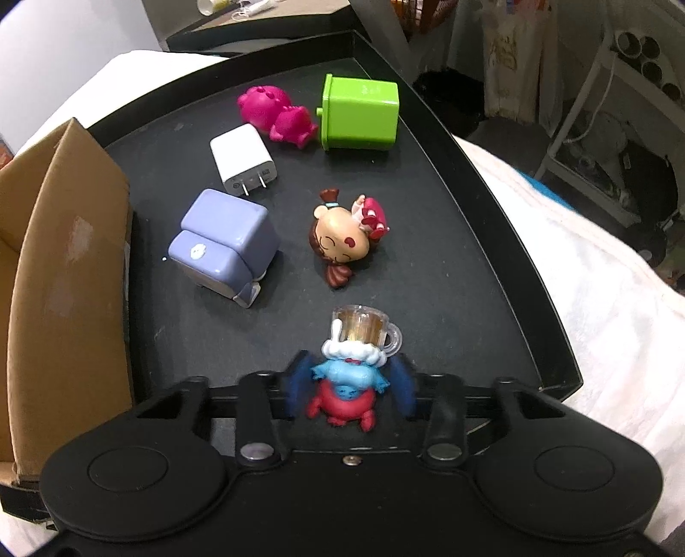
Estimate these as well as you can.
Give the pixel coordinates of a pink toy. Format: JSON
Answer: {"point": [274, 111]}
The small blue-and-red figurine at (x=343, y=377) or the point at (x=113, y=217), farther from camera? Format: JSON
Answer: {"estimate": "point at (x=113, y=217)"}
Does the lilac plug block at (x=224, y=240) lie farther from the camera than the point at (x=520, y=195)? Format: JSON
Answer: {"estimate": false}
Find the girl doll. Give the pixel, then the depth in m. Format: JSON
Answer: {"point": [347, 233], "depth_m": 0.163}
